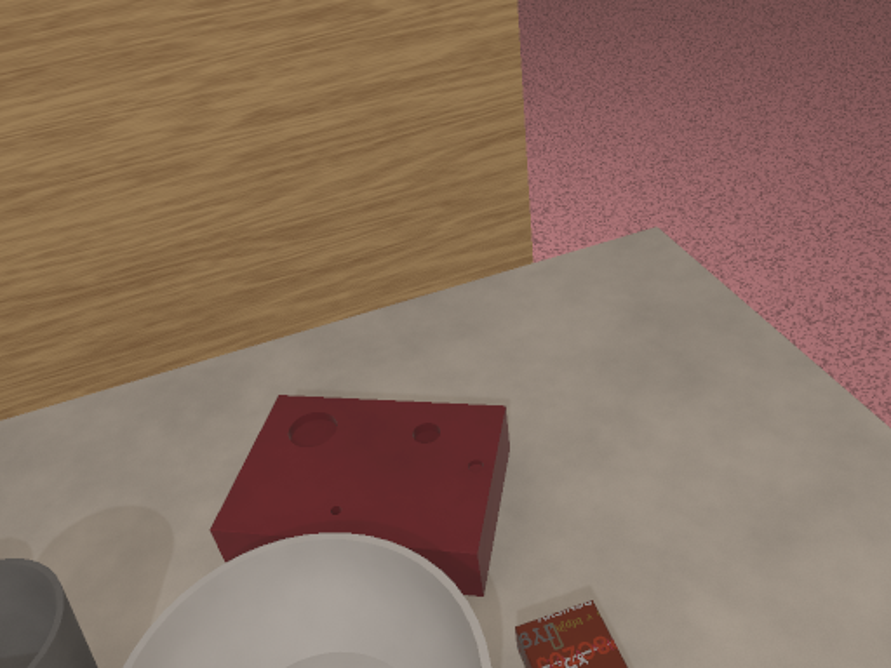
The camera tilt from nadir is 52°.
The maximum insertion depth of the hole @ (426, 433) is 7 mm.
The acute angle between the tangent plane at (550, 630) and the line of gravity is 90°.
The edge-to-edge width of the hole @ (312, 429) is 30 mm.
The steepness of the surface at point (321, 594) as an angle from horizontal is 59°.
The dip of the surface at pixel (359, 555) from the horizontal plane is 85°.
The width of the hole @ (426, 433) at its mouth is 17 mm.
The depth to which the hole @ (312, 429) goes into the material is 7 mm.
